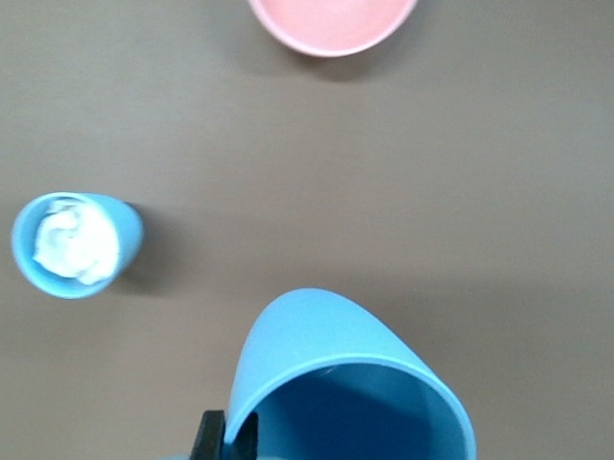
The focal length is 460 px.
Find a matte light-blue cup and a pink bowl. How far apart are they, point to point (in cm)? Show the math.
Matte light-blue cup: at (126, 221), depth ≈ 37.5 cm
Pink bowl: at (321, 21), depth ≈ 37.8 cm
Gap across the image ≈ 23.1 cm
Depth gap = 37.8 − 37.5 = 0.3 cm
Distance = √(gap across the image² + depth gap²) = √(23.1² + 0.3²) = 23.1 cm
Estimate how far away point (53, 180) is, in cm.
42.6
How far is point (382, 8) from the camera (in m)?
0.360
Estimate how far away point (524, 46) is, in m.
0.392
